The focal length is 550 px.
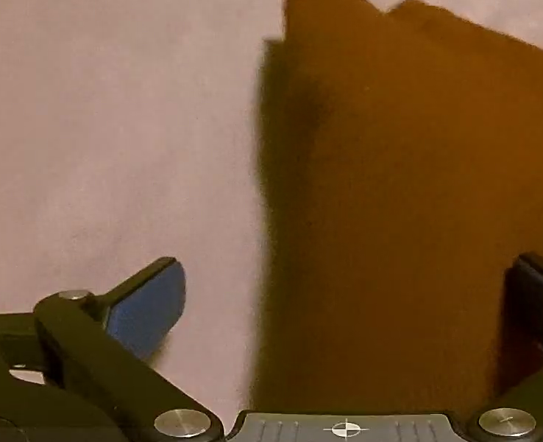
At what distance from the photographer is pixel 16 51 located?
0.231 m

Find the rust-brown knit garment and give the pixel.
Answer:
[460, 174]

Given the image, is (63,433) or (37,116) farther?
(37,116)

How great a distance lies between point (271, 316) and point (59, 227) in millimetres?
85

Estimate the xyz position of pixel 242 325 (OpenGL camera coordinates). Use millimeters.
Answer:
(-11, -38, -195)

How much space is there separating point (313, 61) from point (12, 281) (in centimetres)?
13.6

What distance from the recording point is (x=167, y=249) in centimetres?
20.4

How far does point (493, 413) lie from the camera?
65mm

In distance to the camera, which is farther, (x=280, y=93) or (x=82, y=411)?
(x=280, y=93)

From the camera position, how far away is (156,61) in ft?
0.798

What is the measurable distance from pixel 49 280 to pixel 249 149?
0.321ft

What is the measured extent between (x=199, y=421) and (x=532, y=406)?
0.144 feet

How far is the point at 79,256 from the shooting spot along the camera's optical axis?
0.195 metres

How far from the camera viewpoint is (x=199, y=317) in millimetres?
194

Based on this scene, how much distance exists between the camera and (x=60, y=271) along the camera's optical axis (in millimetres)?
191

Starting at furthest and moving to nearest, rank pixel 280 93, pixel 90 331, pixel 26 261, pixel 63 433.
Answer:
pixel 280 93 → pixel 26 261 → pixel 90 331 → pixel 63 433

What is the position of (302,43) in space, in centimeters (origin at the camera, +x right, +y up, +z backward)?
(1.1, 6.6, -19.9)

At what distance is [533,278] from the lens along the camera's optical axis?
12.6 centimetres
